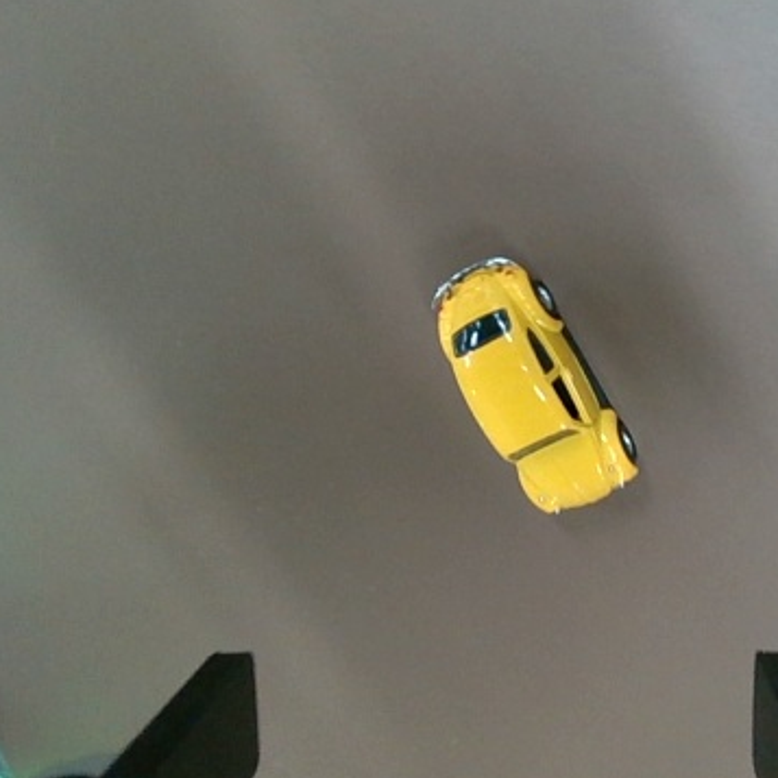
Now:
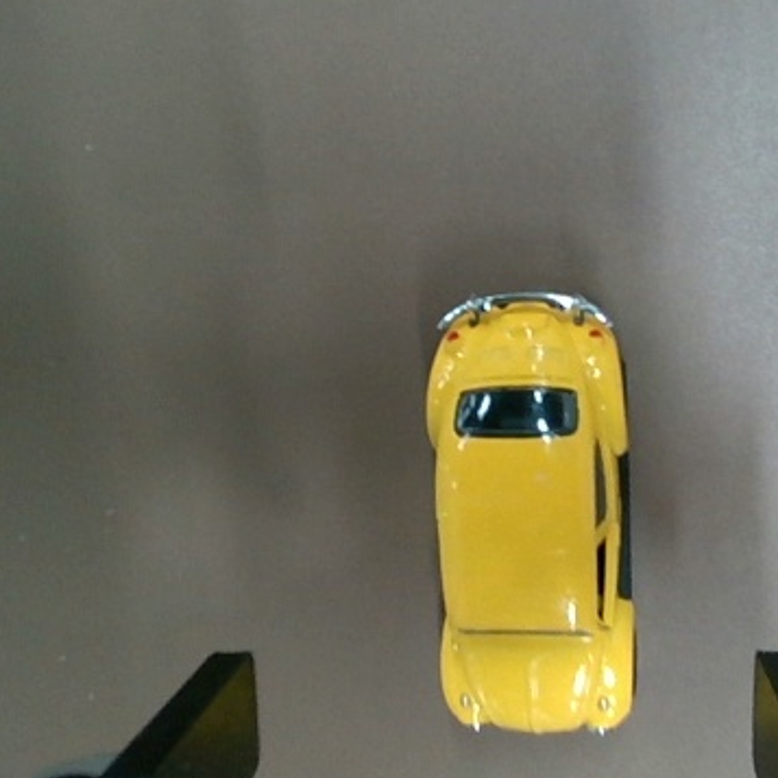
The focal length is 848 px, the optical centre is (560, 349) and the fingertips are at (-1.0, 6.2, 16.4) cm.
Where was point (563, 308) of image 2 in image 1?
[490, 267]
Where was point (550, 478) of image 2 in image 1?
[512, 358]
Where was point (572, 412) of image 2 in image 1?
[508, 320]
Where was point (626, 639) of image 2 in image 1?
[611, 428]
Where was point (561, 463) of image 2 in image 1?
[515, 347]
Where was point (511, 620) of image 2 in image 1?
[529, 439]
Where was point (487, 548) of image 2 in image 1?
[499, 409]
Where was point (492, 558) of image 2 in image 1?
[504, 413]
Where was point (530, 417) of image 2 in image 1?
[488, 331]
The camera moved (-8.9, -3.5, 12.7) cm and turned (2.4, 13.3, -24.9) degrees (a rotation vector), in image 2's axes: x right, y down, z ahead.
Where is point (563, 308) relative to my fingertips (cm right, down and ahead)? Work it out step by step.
Same point in image 1: (490, 267)
Lens distortion: small
With the camera's turn undone = (490, 267) rotated by (-2.4, -13.3, 24.9) degrees = (327, 233)
Shift in x = 327 − 563 = -236 px
Pixels from centre = 327 − 560 = -233 px
Depth = (focal length × move right − pixels from centre × move ahead) / shift = (848 × (-8.9) − (-233) × 12.7) / (-236) = (-7547.2 − (-2959.1)) / (-236) = -4588.1 / (-236) = 19.4 cm
Right of the camera = (x − centre x) × depth / focal length = (563 − 560) × 19.4 / 848 = 0.1 cm
Down from the camera = (y − centre y) × depth / focal length = (308 − 349) × 19.4 / 848 = -0.9 cm
From the fingertips = (right, down, depth) − fingertips = (0.1, -0.9, 19.4) − (-1.0, 6.2, 16.4) = (1.1, -7.1, 3.0) cm
Between the fingers? no
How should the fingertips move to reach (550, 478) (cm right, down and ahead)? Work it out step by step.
Same point in image 1: (512, 358)
Lens distortion: small
With the camera's turn undone = (512, 358) rotated by (-2.4, -13.3, 24.9) degrees = (307, 328)
Shift in x = 307 − 550 = -243 px
Pixels from centre = 307 − 560 = -253 px
Depth = (focal length × move right − pixels from centre × move ahead) / shift = (848 × (-8.9) − (-253) × 12.7) / (-243) = (-7547.2 − (-3213.1)) / (-243) = -4334.1 / (-243) = 17.8 cm
Right of the camera = (x − centre x) × depth / focal length = (550 − 560) × 17.8 / 848 = -0.2 cm
Down from the camera = (y − centre y) × depth / focal length = (478 − 349) × 17.8 / 848 = 2.7 cm
From the fingertips = (right, down, depth) − fingertips = (-0.2, 2.7, 17.8) − (-1.0, 6.2, 16.4) = (0.8, -3.5, 1.4) cm
Between the fingers? no
